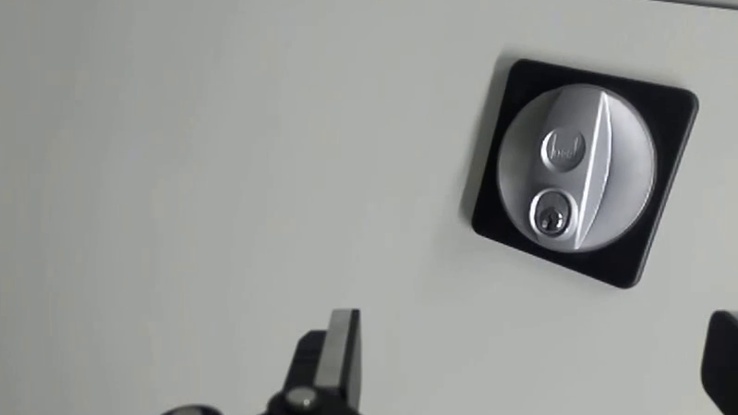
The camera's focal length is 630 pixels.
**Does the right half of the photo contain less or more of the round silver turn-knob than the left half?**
More

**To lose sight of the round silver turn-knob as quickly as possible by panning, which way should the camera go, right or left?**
Left

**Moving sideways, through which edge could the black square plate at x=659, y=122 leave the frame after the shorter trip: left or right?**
Right

